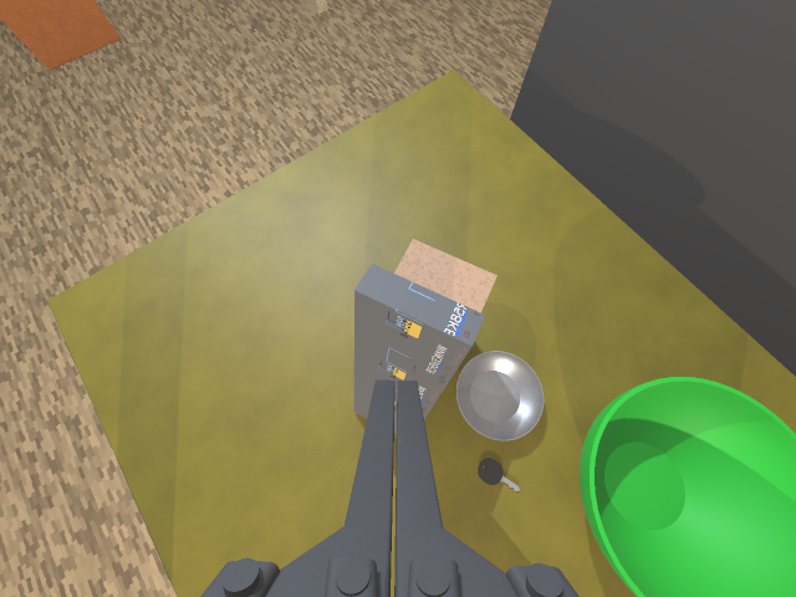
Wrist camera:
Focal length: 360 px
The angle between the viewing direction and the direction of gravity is 20°.
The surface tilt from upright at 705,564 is 42°.
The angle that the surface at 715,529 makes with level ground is 45°.
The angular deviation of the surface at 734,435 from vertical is 30°.
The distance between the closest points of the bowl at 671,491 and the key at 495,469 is 60 millimetres.
